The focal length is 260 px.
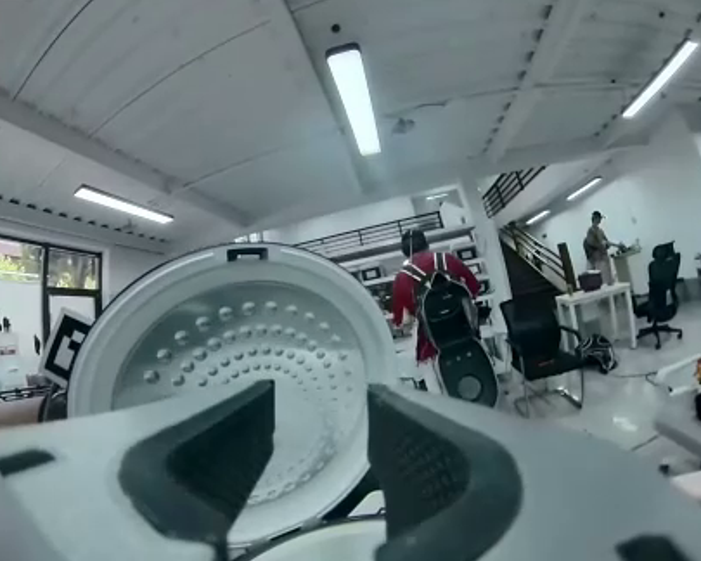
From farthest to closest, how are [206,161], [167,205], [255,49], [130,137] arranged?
[167,205] > [206,161] > [130,137] > [255,49]

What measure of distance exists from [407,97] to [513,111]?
1257 mm

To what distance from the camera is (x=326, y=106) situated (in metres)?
1.80

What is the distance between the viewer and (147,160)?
1.98 meters

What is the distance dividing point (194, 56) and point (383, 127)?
1.83 meters

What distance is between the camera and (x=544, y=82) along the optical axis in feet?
5.44

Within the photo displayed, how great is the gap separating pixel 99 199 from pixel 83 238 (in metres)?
1.90

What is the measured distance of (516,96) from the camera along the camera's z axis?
6.744ft

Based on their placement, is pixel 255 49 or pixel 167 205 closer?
pixel 255 49

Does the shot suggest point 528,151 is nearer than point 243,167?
No

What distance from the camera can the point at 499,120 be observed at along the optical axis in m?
2.50

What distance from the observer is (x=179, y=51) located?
106.4 centimetres

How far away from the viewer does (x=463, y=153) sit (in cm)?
318.3

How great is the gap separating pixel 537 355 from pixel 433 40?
2.60m

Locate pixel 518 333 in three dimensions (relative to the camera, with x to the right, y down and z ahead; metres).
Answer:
(1.460, 0.472, 2.097)

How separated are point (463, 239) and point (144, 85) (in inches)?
142.32

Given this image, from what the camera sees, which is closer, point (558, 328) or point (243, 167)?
point (558, 328)

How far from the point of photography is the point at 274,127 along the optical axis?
2057 mm

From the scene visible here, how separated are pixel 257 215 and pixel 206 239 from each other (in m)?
1.05

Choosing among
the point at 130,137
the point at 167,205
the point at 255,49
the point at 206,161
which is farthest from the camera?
the point at 167,205

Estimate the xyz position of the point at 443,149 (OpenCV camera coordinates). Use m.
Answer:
(1.214, -1.634, 3.020)

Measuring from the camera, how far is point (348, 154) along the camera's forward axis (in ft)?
8.38

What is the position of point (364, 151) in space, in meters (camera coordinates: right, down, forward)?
(0.137, -1.136, 2.152)
